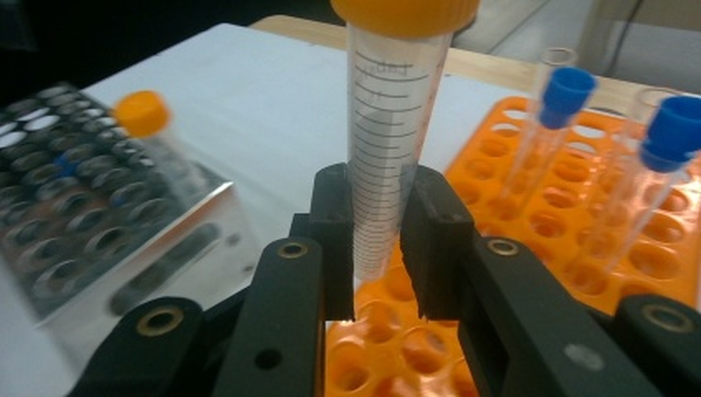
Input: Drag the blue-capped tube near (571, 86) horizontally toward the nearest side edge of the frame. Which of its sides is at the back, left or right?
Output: left
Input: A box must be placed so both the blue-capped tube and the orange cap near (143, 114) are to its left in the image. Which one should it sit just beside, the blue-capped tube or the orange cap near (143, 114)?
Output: the blue-capped tube
